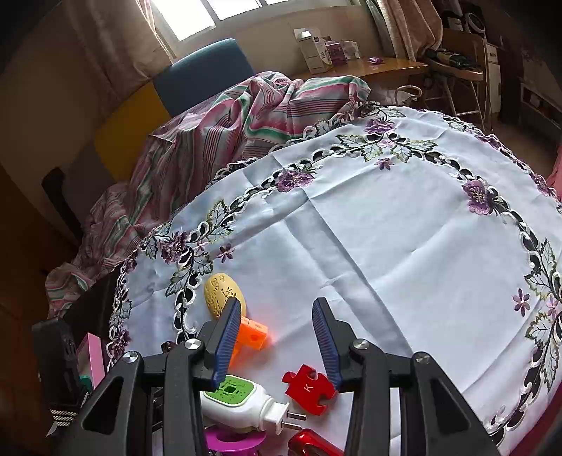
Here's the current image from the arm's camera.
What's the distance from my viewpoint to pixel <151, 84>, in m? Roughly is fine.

approx. 0.58 meters

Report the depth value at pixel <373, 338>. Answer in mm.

approx. 162 millimeters

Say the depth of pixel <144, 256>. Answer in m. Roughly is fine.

approx. 0.37 meters

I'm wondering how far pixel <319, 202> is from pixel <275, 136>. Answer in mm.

approx. 209 millimeters

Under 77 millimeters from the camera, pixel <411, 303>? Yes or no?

no

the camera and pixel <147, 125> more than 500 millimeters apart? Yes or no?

yes

